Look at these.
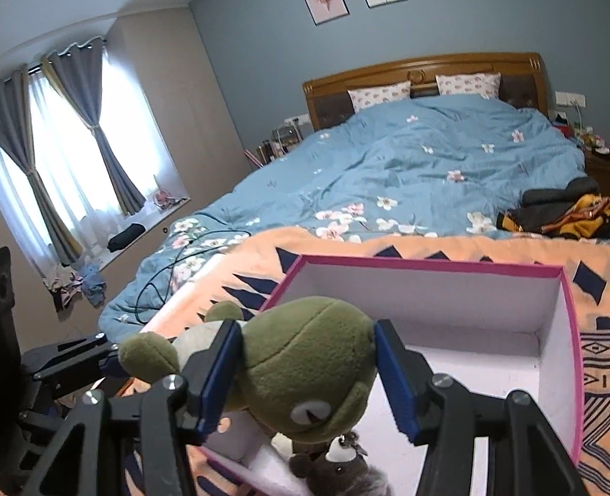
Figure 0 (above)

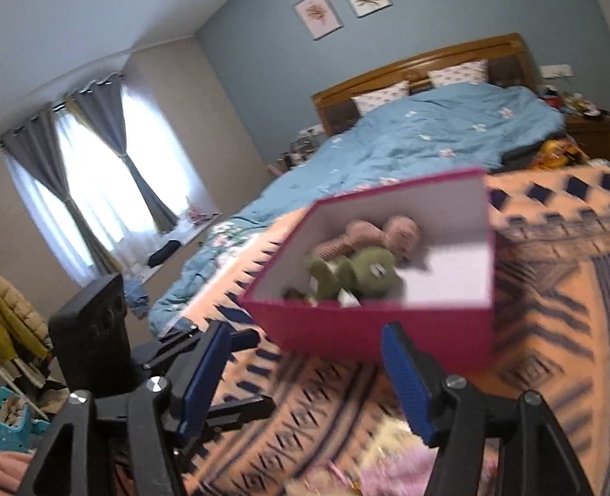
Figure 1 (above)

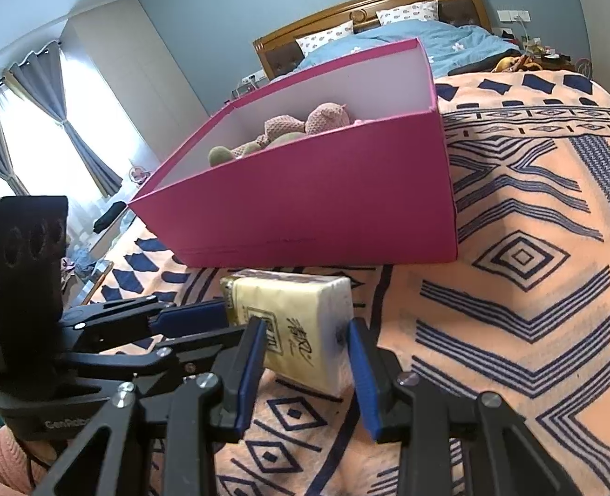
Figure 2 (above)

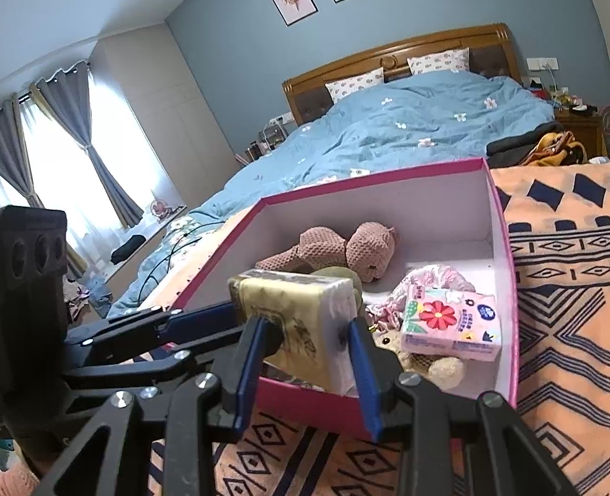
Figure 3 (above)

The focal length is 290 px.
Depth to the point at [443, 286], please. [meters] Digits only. 0.22
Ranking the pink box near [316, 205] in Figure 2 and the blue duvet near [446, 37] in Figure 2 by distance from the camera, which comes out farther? blue duvet
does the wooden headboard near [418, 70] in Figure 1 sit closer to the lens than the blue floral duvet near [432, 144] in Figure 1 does No.
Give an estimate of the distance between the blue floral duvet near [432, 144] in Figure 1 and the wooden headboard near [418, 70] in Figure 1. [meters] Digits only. 0.96
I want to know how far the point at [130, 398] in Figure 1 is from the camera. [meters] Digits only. 0.06
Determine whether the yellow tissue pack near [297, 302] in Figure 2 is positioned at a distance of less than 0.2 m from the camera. Yes.
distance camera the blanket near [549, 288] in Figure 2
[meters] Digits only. 0.13
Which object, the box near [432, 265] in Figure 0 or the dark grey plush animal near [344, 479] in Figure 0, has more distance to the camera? box
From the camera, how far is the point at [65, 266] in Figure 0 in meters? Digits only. 1.61
